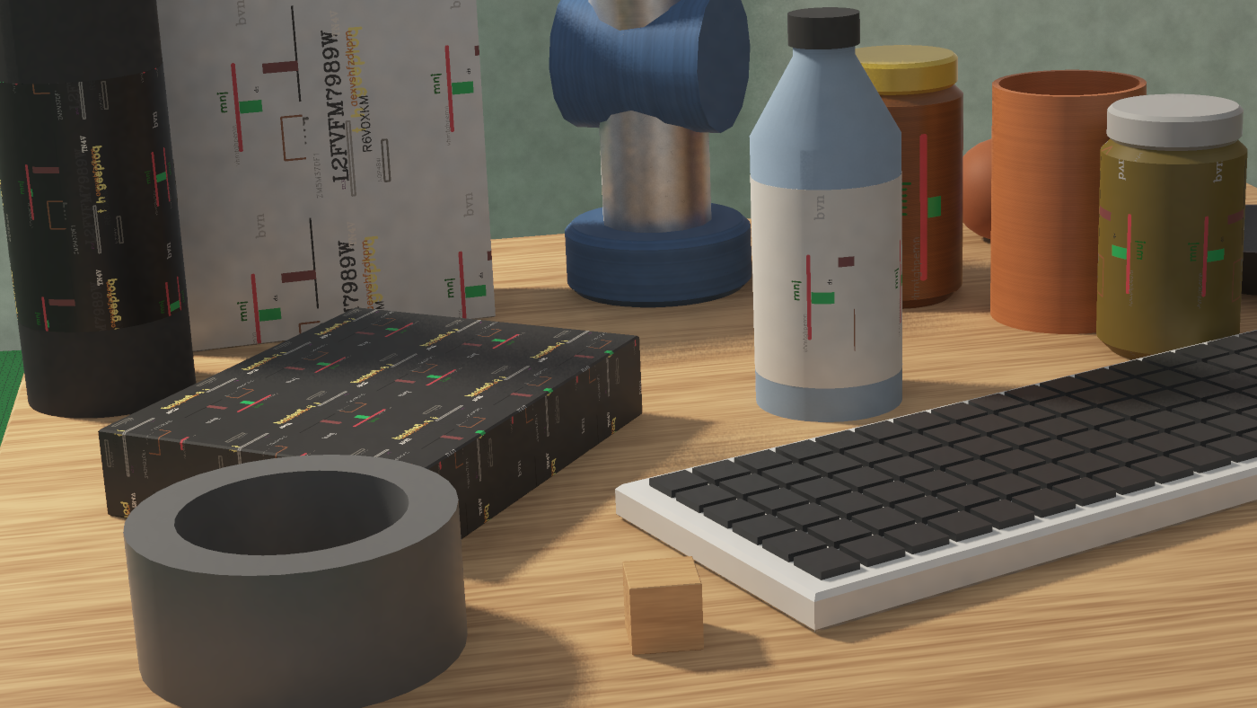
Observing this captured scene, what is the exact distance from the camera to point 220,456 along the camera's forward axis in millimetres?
808

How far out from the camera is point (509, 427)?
827mm

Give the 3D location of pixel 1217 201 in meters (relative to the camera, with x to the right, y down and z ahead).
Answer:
(0.258, -0.067, 0.946)

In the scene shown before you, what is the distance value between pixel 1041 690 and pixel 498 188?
12.094 ft

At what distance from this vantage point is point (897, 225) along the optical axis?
0.908 metres

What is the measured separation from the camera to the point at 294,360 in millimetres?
909

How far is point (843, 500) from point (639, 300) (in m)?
0.331

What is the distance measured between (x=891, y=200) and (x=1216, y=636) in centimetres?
26.7

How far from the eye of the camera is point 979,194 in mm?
1170

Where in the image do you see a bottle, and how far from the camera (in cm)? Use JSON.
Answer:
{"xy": [827, 232], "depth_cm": 89.0}

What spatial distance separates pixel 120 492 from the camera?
0.836 metres

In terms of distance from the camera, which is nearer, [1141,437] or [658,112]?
[1141,437]

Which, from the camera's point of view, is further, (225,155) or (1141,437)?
(225,155)

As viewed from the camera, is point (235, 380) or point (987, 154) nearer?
point (235, 380)

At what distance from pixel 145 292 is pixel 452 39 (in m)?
0.201

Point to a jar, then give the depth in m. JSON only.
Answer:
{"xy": [1170, 223], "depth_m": 0.948}

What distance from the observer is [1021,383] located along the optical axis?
0.955 m

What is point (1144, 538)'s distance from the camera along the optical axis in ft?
2.551

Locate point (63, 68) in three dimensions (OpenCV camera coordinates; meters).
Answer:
(-0.240, -0.121, 0.915)
